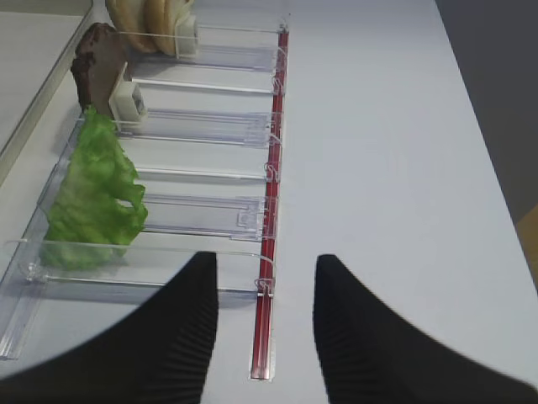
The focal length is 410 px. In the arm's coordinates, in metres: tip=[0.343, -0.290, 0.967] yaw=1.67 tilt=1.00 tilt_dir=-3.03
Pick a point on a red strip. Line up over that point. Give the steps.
Red strip: at (261, 369)
Where the gripper would land: (272, 385)
Offset right in the picture ≈ -0.007 m
Offset up in the picture ≈ 0.010 m
Picture right, in the arm's axes = (cos(yaw), sin(yaw)) = (cos(1.67), sin(1.67)) = (-0.099, 0.995)
Picture up, in the arm's axes = (-sin(yaw), cos(yaw)) = (-0.995, -0.099)
Move = offset right · picture right + offset up · picture up = -0.007 · (-0.099, 0.995) + 0.010 · (-0.995, -0.099) = (-0.009, -0.008) m
New position = tip + move = (0.343, -0.290) + (-0.009, -0.008) = (0.334, -0.298) m
Distance to move = √((-0.009)² + (-0.008)²) = 0.012 m
Lined up already (within 0.02 m)? 0.012 < 0.02, so yes
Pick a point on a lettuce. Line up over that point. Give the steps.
Lettuce: at (97, 208)
Where the gripper would land: (272, 385)
Offset right in the picture ≈ -0.118 m
Offset up in the picture ≈ 0.100 m
Picture right, in the arm's axes = (cos(yaw), sin(yaw)) = (cos(1.67), sin(1.67)) = (-0.099, 0.995)
Picture up, in the arm's axes = (-sin(yaw), cos(yaw)) = (-0.995, -0.099)
Move = offset right · picture right + offset up · picture up = -0.118 · (-0.099, 0.995) + 0.100 · (-0.995, -0.099) = (-0.088, -0.127) m
New position = tip + move = (0.343, -0.290) + (-0.088, -0.127) = (0.255, -0.417) m
Distance to move = √((-0.088)² + (-0.127)²) = 0.155 m
Lined up already (within 0.02 m)? 0.155 ≥ 0.02, so no
